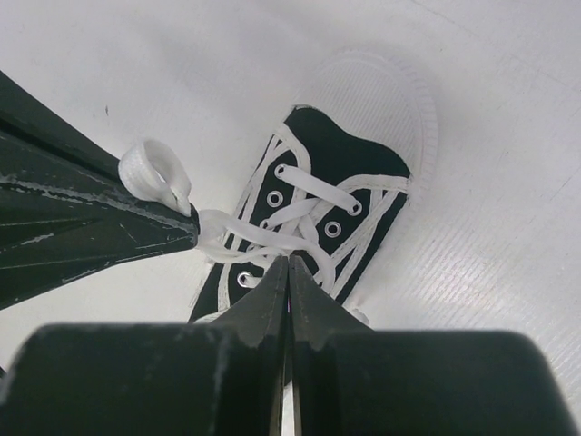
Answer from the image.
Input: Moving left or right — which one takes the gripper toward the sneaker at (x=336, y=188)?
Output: right
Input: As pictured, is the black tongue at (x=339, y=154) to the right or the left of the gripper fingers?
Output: right
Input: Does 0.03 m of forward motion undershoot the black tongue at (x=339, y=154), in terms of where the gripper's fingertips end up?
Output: yes
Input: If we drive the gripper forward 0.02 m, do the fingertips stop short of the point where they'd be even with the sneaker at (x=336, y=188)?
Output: yes
